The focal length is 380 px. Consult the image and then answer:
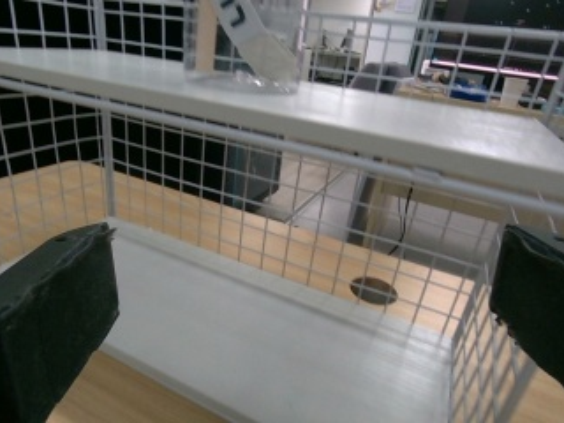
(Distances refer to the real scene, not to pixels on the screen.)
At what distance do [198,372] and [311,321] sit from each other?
105 mm

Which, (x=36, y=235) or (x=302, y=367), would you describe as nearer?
(x=302, y=367)

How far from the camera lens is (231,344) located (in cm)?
29.3

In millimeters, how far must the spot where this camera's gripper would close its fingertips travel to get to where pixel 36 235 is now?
446

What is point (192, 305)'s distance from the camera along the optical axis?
1.076ft

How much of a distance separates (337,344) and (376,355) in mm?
30

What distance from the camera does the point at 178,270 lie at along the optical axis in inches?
14.65

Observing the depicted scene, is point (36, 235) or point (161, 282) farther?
point (36, 235)

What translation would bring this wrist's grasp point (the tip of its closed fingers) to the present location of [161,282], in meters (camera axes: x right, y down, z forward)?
(-0.118, 0.060, 0.239)

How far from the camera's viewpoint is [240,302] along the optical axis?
1.115 ft

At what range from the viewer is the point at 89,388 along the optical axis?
0.260m

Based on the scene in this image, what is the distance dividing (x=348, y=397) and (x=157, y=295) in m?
0.180

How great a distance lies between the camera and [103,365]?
0.277 m

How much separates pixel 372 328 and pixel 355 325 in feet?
0.050

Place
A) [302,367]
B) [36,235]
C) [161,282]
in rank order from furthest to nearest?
[36,235] → [161,282] → [302,367]

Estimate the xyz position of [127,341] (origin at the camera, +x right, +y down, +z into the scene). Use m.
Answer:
(-0.116, 0.097, 0.284)

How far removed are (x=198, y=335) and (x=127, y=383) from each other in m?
0.058

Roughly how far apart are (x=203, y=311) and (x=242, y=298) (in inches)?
1.47

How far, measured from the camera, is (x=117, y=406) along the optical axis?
9.89 inches

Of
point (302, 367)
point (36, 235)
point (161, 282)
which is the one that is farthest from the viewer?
point (36, 235)

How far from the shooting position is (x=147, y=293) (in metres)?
0.336

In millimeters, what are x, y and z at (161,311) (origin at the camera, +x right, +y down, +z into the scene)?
(-101, 83, 318)

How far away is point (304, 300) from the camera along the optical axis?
351mm

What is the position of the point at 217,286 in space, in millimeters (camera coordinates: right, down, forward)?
(-60, 70, 355)
